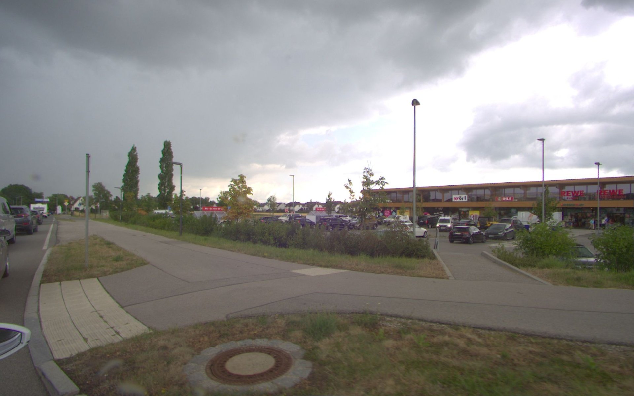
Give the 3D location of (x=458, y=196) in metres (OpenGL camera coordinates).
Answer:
(28.49, 1.53, -65.65)

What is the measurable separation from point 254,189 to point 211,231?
460 centimetres

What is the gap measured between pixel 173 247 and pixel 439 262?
9616 mm

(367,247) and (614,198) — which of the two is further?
(614,198)

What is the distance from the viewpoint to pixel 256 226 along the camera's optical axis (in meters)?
18.4

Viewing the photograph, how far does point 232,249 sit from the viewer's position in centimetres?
1197

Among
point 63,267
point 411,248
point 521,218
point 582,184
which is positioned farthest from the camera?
point 582,184

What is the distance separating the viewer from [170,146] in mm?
75847

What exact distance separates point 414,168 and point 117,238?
15683 mm

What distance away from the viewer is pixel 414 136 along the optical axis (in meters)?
17.3

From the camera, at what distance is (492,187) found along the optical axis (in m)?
67.8

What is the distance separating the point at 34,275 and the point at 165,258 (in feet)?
9.59

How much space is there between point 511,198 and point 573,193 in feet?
29.3

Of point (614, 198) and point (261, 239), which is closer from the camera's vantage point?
point (261, 239)

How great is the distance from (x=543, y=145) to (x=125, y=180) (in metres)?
75.3

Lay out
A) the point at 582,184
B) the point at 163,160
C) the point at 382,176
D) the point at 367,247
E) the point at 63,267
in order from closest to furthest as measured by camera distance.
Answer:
the point at 63,267 → the point at 367,247 → the point at 382,176 → the point at 582,184 → the point at 163,160

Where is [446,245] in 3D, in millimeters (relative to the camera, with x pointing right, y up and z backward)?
(10226, -3170, -25689)

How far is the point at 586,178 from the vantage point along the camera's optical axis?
5480 centimetres

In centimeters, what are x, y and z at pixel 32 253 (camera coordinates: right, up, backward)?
(-935, -155, -1063)

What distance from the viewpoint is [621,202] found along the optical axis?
154 ft

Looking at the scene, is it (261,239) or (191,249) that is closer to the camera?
(191,249)

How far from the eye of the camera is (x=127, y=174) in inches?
2789

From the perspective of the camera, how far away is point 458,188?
73.6 metres
